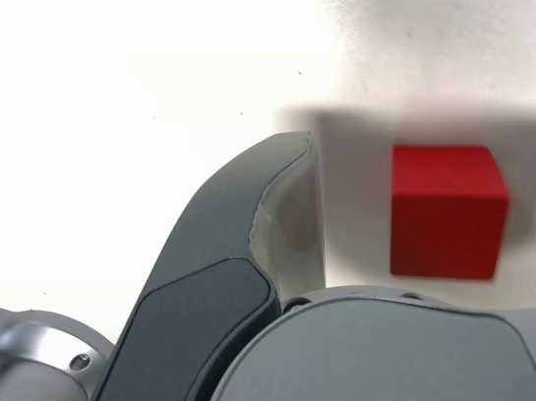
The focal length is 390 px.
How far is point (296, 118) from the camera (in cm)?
16.7
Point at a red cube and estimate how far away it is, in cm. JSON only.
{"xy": [448, 190], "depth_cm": 12.9}
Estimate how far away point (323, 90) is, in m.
0.159
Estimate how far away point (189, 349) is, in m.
0.061
